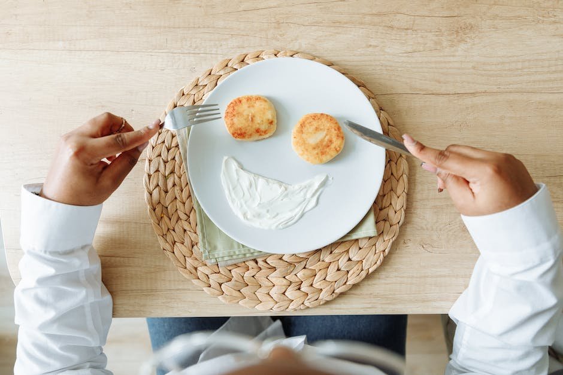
1. Looking at this photo, what's the depth of the white round plate? Tell me briefly.
The z-distance from the camera to the white round plate is 34.4 in.
2. what depth is the shirt cuff at (55,222) at
Tell me briefly.
The camera sees the shirt cuff at (55,222) at a depth of 32.2 in.
3. Give me the range from the camera to the woven straw placemat at (269,269). Tell me briefly.
The range from the camera to the woven straw placemat at (269,269) is 34.4 in.
4. Please report the distance between the lens and the green cloth napkin. Tell me briefly.
Measured from the camera, the green cloth napkin is 34.1 in away.
5. Find the depth of the spot at (129,88). Tell me briefly.
The camera is separated from the spot at (129,88) by 35.3 in.
